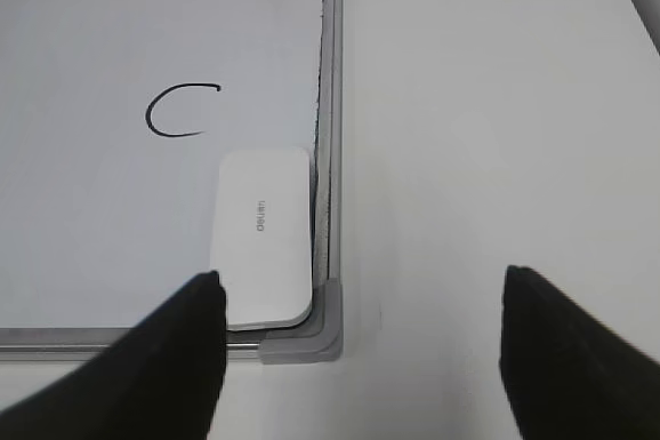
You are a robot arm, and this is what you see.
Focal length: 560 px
[INFO] width of the untouched eraser seen at (259, 248): 6.2 cm.
[INFO] the untouched eraser seen at (259, 248) distance from lens: 34.8 cm.
